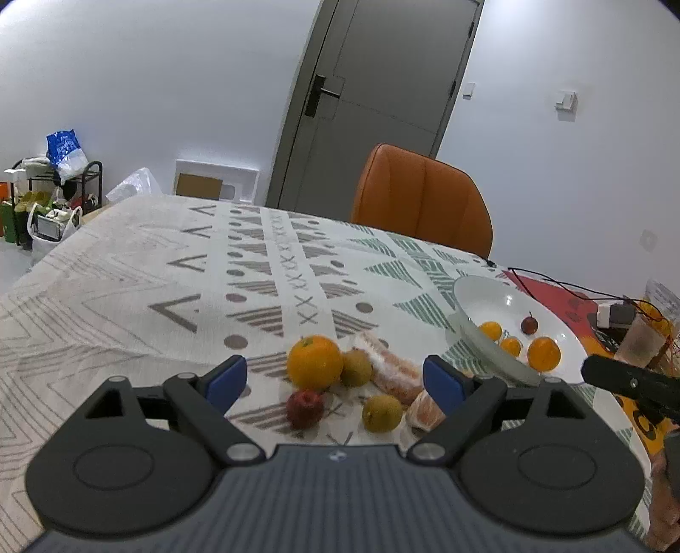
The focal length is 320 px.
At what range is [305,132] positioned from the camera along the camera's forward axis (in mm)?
1512

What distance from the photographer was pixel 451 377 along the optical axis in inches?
4.44

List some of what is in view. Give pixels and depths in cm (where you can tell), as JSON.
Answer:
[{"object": "plastic cup", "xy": [640, 340]}, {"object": "orange chair", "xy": [421, 200], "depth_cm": 85.0}, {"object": "white plate", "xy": [480, 294], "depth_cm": 39.1}, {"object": "grey door", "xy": [383, 94], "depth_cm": 147.2}, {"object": "red apple", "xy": [304, 409], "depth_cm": 17.8}]

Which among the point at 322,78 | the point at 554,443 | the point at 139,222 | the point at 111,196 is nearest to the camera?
the point at 554,443

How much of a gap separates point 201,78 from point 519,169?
1557 mm

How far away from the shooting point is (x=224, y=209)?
1.486 feet

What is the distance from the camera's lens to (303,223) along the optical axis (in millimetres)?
487

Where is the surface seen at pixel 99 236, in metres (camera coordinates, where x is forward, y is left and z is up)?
(0.291, 0.278, 0.056)

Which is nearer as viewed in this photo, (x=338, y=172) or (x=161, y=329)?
(x=161, y=329)

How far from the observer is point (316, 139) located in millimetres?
1543

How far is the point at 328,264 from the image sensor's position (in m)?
0.38

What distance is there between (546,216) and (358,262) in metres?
0.96

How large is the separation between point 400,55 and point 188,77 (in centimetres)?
112.5

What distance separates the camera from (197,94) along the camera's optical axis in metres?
1.28

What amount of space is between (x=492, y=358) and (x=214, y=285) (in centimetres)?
27.5

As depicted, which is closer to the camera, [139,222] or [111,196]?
[139,222]

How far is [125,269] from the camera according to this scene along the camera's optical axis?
255mm

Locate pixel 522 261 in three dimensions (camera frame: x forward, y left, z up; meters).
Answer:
(1.077, -0.723, 0.088)
